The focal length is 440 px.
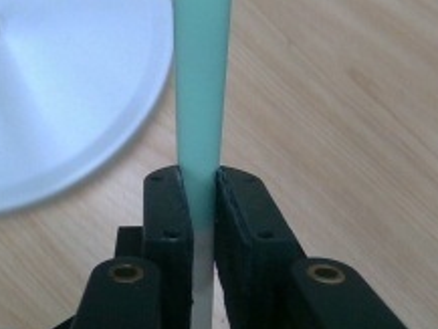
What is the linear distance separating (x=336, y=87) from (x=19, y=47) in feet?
0.563

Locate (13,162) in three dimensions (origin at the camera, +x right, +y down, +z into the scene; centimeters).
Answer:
(-9.9, -0.1, 20.0)

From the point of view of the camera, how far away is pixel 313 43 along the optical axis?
0.851 feet

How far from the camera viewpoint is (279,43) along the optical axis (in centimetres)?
25.7

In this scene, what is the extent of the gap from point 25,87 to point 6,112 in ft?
0.052

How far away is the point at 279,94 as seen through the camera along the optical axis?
0.244 metres

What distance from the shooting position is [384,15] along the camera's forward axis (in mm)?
272

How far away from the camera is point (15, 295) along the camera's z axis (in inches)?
7.40

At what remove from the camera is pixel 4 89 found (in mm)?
212

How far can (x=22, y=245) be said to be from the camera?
0.196 metres

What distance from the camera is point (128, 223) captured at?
0.206 m

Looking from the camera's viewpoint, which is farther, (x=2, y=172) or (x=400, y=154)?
(x=400, y=154)

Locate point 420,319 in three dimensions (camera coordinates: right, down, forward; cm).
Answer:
(9.0, 7.1, 21.0)

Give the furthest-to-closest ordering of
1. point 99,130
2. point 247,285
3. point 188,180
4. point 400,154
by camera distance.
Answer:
point 400,154 > point 99,130 > point 188,180 > point 247,285

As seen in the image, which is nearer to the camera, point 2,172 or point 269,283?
point 269,283

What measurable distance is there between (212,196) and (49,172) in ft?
0.413

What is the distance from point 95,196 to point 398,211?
0.488 feet
